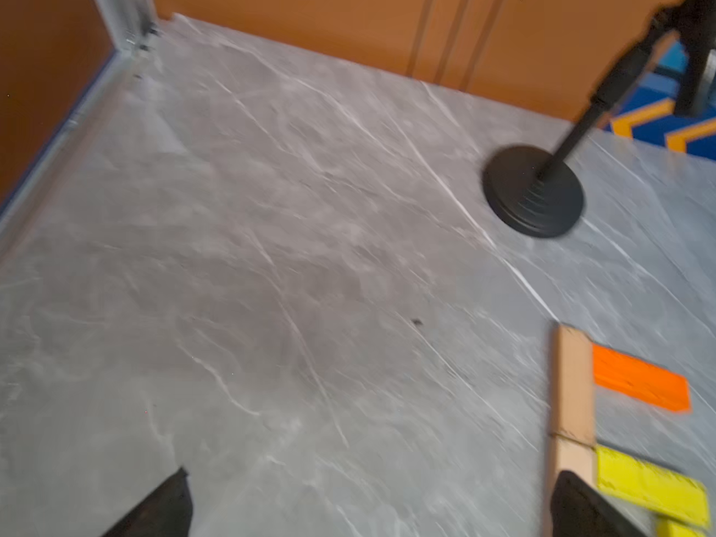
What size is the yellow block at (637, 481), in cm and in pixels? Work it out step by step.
Actual size ≈ 8.8 cm
Edge pixels: (597, 467), (708, 508)
Size in the image = sqrt((708 - 597)^2 + (508 - 467)^2) = 118 px
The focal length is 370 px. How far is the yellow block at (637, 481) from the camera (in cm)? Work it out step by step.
Depth = focal length * actual size / size in the image = 370 * 8.8 / 118 = 27.6 cm
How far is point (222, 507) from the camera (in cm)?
23.5
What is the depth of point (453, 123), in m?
0.443
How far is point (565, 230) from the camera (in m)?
0.381
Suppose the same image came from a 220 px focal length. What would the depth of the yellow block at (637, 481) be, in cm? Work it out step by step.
Depth = focal length * actual size / size in the image = 220 * 8.8 / 118 = 16.4 cm
